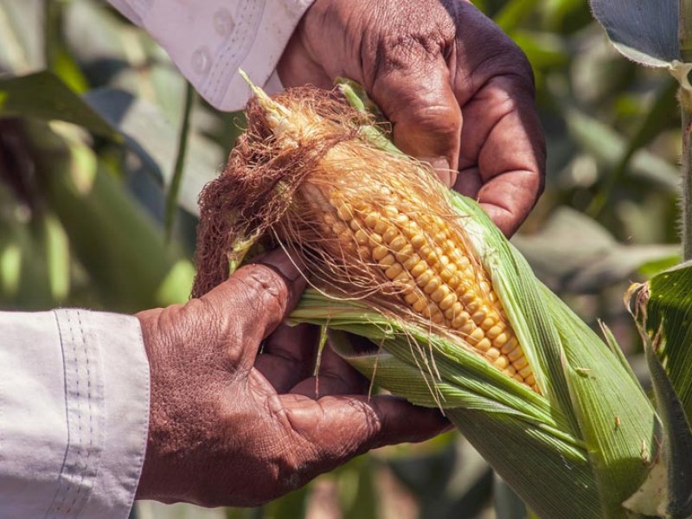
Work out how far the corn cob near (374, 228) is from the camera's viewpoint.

57.6 cm

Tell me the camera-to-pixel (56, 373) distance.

52.5 cm

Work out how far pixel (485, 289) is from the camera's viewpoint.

58.3 cm

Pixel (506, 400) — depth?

56.1 cm

